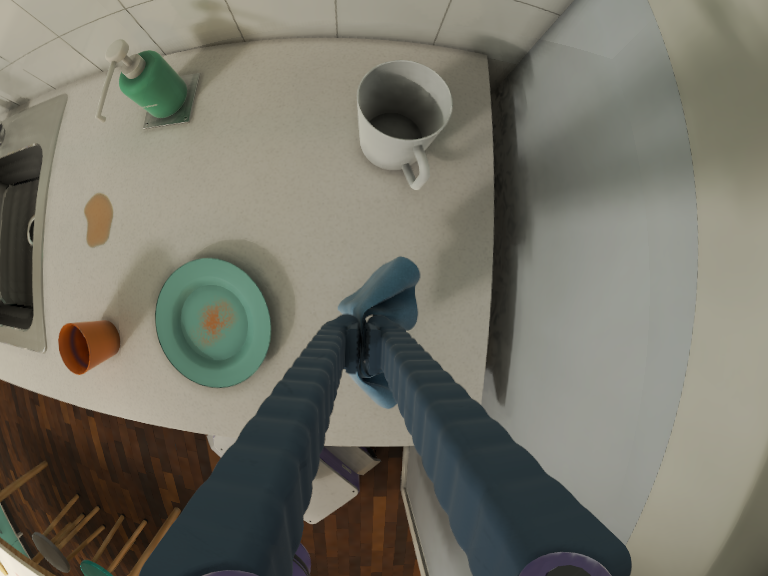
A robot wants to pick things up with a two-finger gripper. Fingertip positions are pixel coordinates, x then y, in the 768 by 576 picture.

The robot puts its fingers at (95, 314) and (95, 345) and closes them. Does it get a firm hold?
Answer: No

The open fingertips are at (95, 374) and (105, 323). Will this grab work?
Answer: Yes

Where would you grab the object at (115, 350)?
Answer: [[88, 311], [108, 366]]

